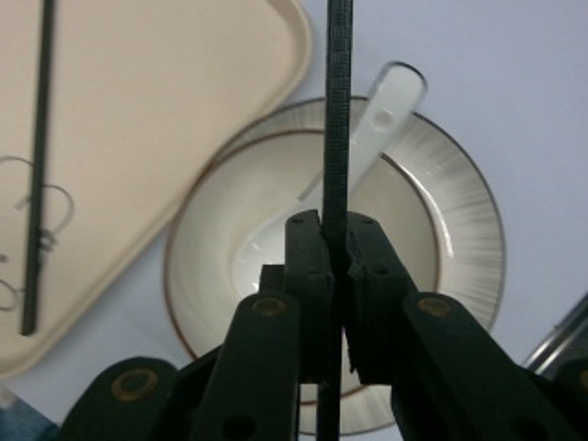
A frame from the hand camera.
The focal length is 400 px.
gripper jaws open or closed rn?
Closed on a dark stick
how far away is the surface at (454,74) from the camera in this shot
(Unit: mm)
238 mm
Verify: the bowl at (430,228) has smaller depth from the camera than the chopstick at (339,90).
no
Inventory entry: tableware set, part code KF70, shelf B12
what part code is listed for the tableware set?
The part code listed is KF70.
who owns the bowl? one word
Unknown
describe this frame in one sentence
A black gripper holds a dark stick over a pale bowl with a white spoon in it, sitting on a plate, with a beige tray and another dark stick to the left.
